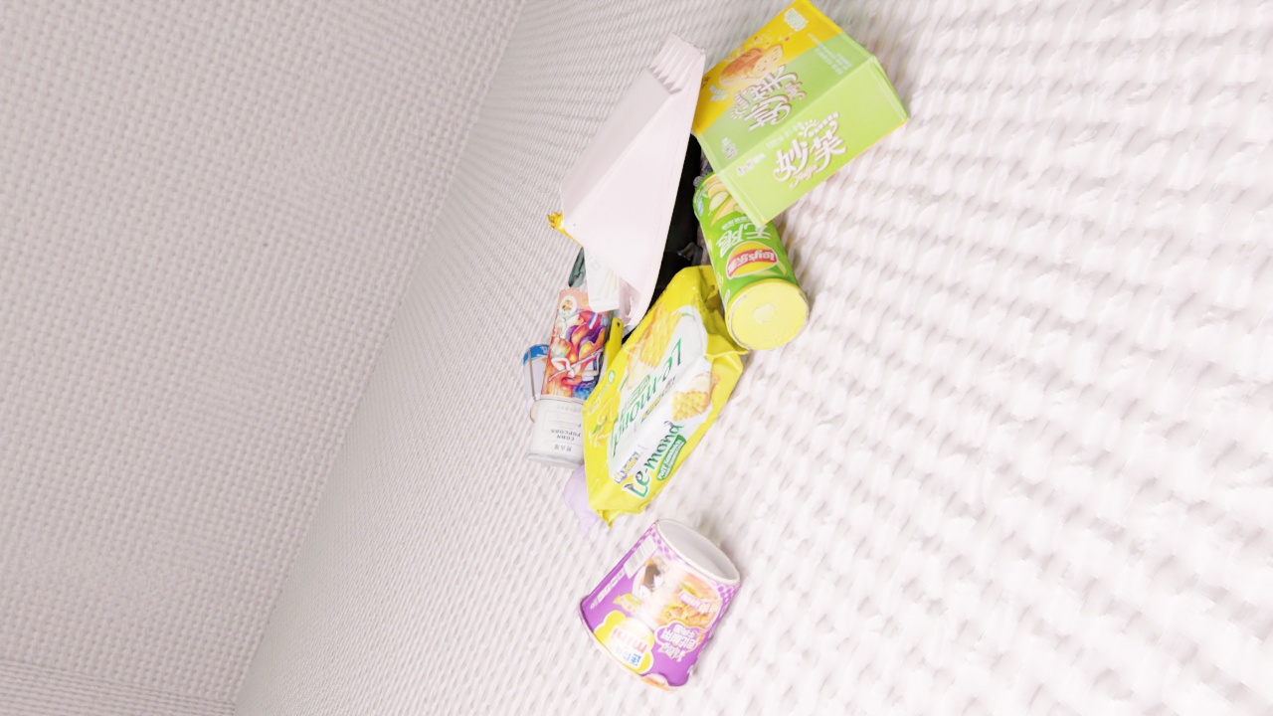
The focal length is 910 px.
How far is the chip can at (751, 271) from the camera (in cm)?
85.2
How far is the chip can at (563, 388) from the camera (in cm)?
112.5
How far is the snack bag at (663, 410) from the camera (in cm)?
90.9
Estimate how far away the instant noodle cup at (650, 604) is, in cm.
73.7
